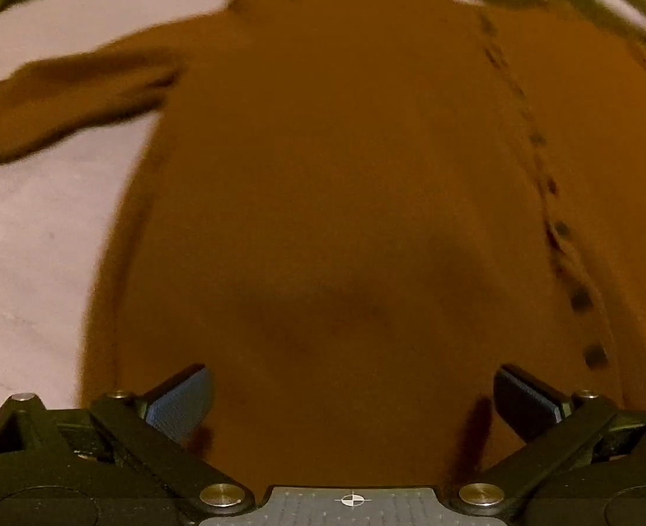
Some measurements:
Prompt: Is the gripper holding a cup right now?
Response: No, there's no cup in it.

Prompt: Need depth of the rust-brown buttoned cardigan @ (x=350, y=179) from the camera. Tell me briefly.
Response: Looks like 9 in.

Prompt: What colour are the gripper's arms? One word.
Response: Black

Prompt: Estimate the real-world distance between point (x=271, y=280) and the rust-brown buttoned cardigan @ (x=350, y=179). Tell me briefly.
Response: It comes to 3 in.

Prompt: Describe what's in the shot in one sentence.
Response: A brown buttoned garment lies spread out on a pale surface, with an open two-finger gripper at the bottom of the view.

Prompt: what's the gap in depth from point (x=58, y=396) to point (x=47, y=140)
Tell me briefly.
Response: Point (x=47, y=140) is 3 in farther back.

